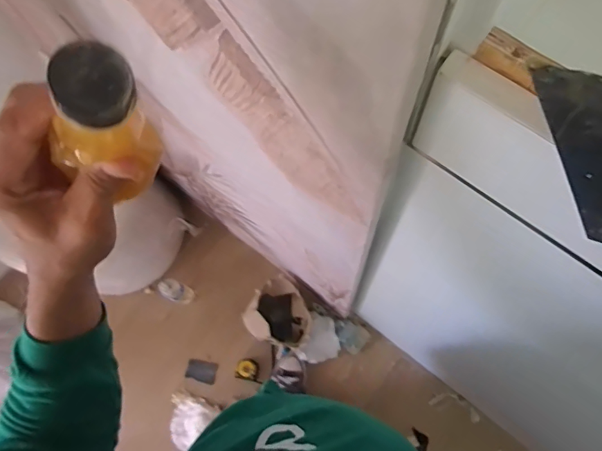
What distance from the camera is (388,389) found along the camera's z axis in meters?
1.415

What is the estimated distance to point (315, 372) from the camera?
57.15 inches

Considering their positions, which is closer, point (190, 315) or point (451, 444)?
point (451, 444)

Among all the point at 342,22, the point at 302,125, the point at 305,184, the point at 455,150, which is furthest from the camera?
the point at 305,184

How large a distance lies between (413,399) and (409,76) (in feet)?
4.342

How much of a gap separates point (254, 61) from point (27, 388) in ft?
1.061

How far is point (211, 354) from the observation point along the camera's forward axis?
150.2cm

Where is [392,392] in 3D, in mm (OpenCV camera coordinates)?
(288, 530, 1412)

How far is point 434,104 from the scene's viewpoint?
317 millimetres

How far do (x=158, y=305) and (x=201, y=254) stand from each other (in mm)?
219

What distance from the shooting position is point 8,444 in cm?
38.3

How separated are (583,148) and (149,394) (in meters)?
1.496

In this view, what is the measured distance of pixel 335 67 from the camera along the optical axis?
11.96 inches

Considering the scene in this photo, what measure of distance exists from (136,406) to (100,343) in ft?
3.846

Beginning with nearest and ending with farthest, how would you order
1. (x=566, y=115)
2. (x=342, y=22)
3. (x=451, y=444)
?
(x=566, y=115)
(x=342, y=22)
(x=451, y=444)

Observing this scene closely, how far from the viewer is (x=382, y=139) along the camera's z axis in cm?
33.5

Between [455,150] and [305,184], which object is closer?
[455,150]

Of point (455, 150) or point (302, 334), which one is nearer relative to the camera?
point (455, 150)

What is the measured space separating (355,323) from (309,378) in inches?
9.56

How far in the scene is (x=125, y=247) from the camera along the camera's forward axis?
131.0 cm

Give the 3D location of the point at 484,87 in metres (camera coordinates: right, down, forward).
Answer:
(0.116, -0.088, 0.281)

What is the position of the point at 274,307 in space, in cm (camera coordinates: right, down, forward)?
(-8.7, 26.8, 146.8)

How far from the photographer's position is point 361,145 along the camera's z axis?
0.371 metres
